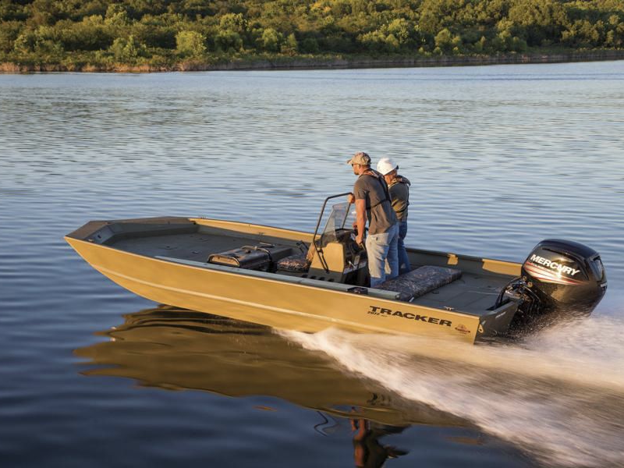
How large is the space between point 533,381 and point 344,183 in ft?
42.3

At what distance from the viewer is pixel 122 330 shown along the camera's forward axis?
33.8 feet

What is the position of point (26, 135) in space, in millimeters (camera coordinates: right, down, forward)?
(-11107, -3834, 31195)

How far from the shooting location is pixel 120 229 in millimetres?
12390

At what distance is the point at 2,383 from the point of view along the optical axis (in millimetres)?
8391

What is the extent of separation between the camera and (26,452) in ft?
22.8

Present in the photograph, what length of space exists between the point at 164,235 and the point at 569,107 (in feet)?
116

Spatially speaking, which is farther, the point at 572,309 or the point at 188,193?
the point at 188,193

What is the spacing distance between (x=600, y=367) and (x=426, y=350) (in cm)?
183

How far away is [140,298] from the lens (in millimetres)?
11622

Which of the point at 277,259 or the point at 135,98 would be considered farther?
the point at 135,98

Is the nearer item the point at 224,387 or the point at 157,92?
the point at 224,387

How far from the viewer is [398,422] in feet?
24.8

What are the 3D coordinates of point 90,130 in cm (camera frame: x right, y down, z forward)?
(-921, -429, 3333)

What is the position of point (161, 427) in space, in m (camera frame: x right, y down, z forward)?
(-1.40, 1.80, 7.45)

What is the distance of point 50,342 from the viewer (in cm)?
962

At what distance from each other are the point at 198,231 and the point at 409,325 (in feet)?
17.3

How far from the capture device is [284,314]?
32.7 ft

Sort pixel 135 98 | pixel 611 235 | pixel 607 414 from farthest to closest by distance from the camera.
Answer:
pixel 135 98 > pixel 611 235 > pixel 607 414

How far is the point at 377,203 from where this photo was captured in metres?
9.71

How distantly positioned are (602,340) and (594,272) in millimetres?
774

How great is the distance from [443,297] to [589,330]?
178cm

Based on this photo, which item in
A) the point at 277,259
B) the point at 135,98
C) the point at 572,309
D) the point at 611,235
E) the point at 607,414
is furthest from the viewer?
the point at 135,98
